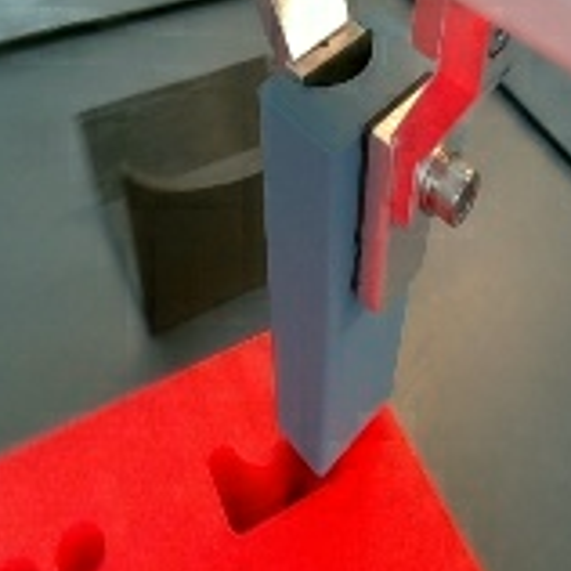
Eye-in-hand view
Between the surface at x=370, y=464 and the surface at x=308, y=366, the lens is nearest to the surface at x=308, y=366.
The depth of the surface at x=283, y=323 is 16.5 cm.
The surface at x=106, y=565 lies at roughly 17.3 cm from the camera.
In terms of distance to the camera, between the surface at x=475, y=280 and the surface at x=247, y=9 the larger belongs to the surface at x=247, y=9.
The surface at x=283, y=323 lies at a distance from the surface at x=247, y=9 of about 35.7 cm.
